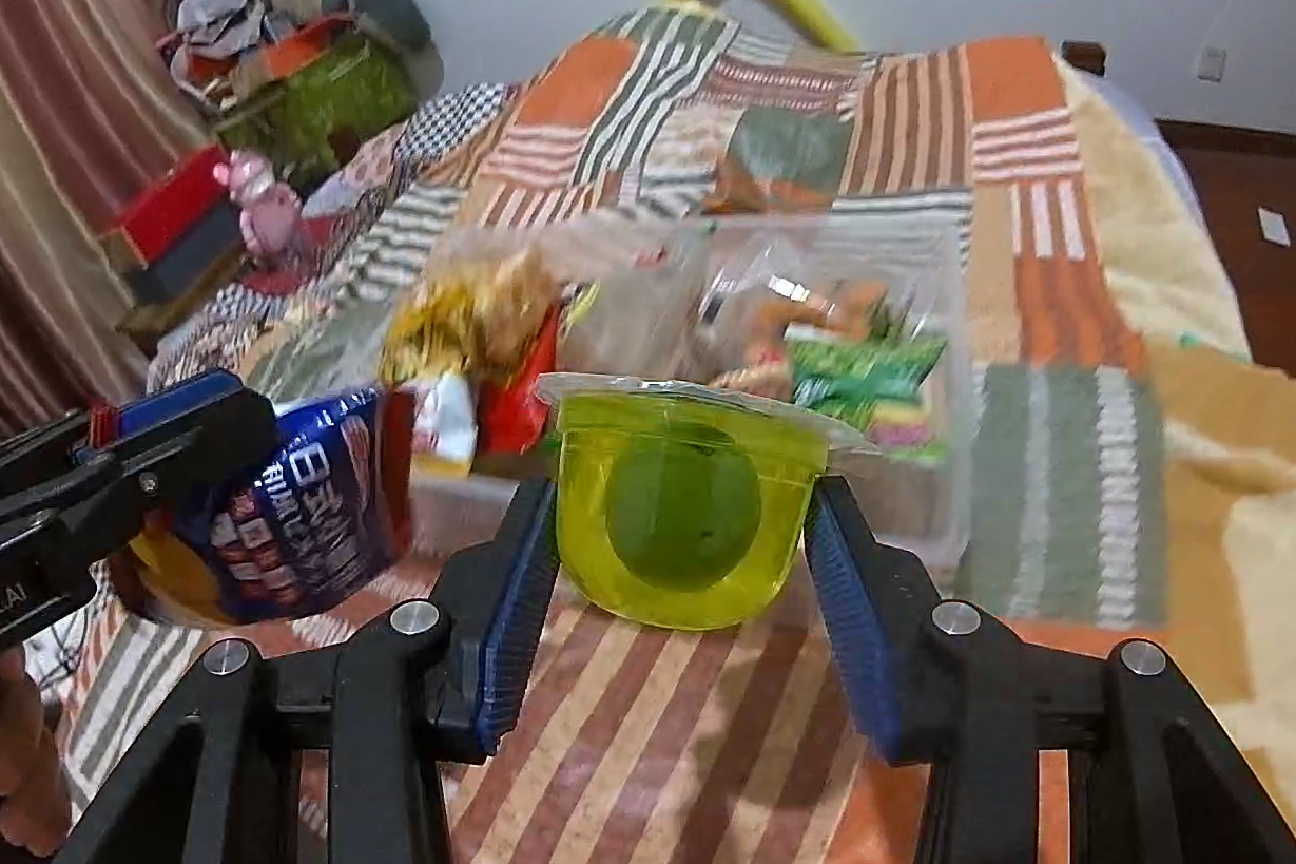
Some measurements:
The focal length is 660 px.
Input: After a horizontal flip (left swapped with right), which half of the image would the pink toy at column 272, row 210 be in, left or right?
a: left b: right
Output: b
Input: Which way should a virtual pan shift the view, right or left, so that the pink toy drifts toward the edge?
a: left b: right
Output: b
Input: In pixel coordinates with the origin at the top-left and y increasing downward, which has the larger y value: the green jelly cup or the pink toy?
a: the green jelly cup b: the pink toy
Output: a
